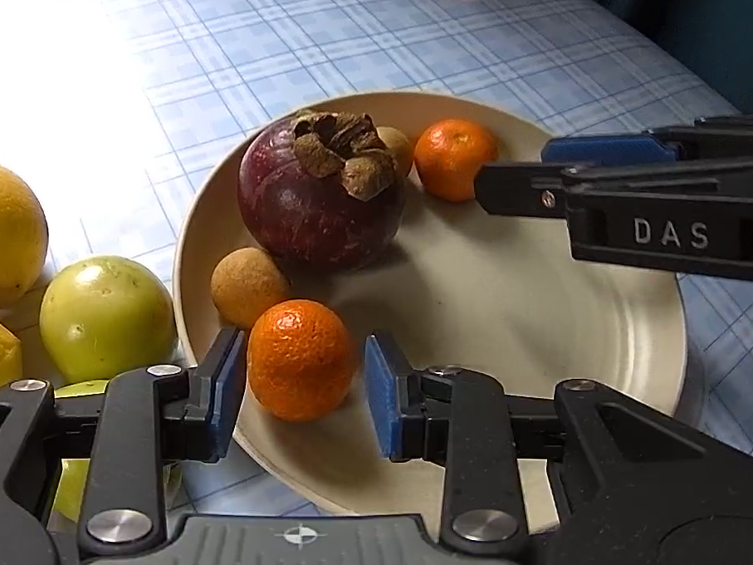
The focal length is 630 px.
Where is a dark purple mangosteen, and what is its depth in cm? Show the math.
Pixel: (319, 192)
Endpoints: (237, 183), (403, 197)
Apparent span = √((403 - 237)² + (197 - 183)²) = 167 px
Real span ≈ 5.9 cm
Distance = focal length × real span / apparent span = 630 × 5.9 / 167 = 22.3 cm
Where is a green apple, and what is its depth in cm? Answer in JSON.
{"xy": [107, 315], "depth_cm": 18.2}
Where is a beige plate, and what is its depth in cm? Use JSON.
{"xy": [523, 331], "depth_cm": 23.1}
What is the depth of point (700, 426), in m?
0.211
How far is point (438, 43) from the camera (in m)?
0.373
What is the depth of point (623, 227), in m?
0.143
